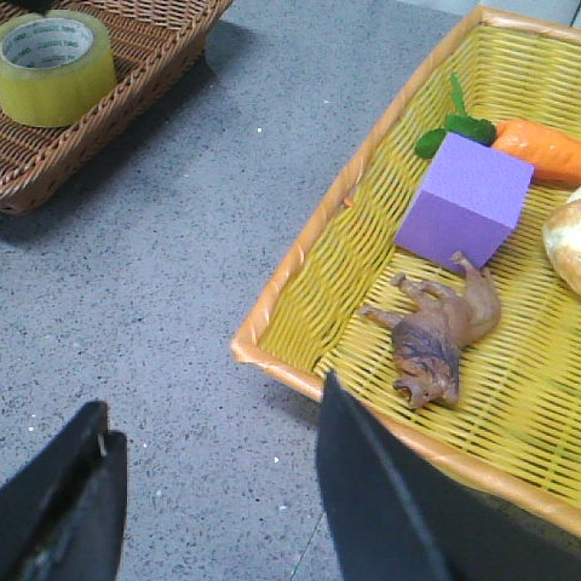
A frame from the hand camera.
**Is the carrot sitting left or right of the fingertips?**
Hmm, right.

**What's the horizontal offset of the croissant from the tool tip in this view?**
Looks like 23.2 cm right.

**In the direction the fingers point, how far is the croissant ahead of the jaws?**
About 28.2 cm.

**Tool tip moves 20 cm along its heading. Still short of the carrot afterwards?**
Yep

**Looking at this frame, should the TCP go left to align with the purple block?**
Nope

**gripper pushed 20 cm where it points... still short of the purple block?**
Yep

